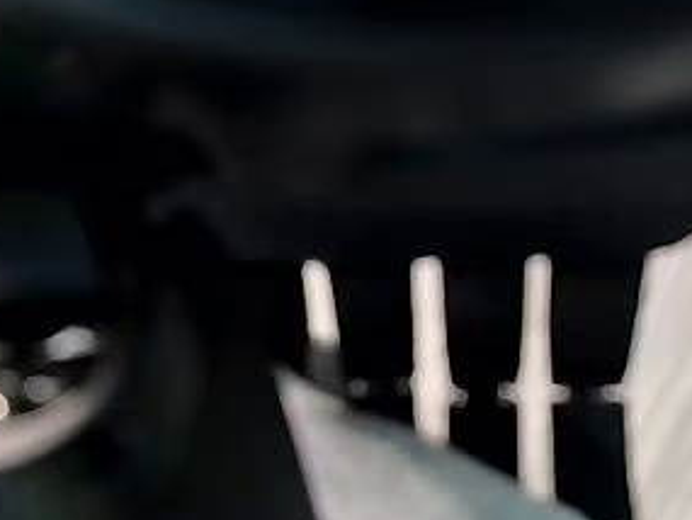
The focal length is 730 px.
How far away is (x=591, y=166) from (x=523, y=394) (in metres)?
0.07

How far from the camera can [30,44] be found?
0.06 m

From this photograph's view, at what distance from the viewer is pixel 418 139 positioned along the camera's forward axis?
60 millimetres

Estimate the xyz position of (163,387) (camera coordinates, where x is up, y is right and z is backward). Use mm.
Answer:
(-11, -16, -67)

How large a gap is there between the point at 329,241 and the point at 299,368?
0.165 feet

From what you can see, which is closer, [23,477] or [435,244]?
[23,477]

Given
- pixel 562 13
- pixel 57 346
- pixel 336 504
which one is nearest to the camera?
pixel 562 13

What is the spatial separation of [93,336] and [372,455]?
59 millimetres

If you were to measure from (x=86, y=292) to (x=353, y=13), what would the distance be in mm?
36

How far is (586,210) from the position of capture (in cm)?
7.1

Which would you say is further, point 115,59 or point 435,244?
point 435,244

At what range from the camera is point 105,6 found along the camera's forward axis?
0.182ft

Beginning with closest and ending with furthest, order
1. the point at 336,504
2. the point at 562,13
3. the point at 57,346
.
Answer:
the point at 562,13
the point at 57,346
the point at 336,504

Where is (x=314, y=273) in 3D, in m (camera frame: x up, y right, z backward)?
(-0.003, -0.005, -0.139)

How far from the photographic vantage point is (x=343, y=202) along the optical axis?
7.1cm

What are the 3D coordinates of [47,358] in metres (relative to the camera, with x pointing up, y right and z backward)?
(-0.009, -0.027, -0.072)

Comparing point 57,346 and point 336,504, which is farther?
point 336,504

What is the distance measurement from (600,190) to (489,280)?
0.06 meters

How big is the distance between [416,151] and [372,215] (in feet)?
0.05

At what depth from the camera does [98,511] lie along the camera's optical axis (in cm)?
6.5

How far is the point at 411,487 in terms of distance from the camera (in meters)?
0.11

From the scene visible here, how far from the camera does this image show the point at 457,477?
0.11 meters

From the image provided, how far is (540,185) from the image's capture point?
0.07 metres
